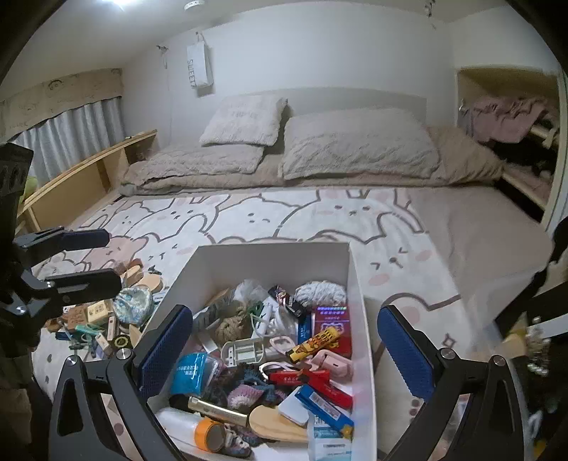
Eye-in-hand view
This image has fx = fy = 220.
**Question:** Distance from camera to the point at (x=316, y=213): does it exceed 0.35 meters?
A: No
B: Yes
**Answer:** B: Yes

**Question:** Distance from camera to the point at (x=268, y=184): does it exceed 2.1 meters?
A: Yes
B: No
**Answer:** B: No

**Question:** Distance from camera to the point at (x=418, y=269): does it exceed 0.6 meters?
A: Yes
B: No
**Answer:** B: No

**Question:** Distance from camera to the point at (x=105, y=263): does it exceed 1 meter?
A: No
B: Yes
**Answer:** A: No

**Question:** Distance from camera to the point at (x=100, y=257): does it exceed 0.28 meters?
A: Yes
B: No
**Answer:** A: Yes

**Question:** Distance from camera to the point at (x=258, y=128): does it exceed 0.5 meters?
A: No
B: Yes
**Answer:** B: Yes

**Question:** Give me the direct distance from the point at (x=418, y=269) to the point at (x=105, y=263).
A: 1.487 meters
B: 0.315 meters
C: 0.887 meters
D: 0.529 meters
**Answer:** C: 0.887 meters

